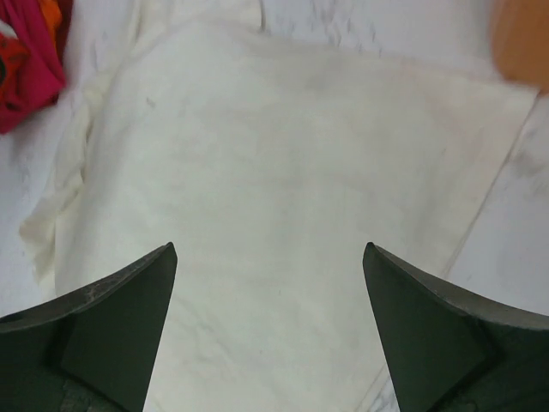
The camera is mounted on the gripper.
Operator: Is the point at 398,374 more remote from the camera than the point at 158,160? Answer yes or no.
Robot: No
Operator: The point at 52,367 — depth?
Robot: Around 0.067m
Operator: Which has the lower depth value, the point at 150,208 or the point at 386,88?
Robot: The point at 386,88
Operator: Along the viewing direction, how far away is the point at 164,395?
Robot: Around 0.404m
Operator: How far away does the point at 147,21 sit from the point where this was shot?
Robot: Around 0.522m
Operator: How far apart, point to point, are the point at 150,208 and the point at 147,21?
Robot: Around 0.301m
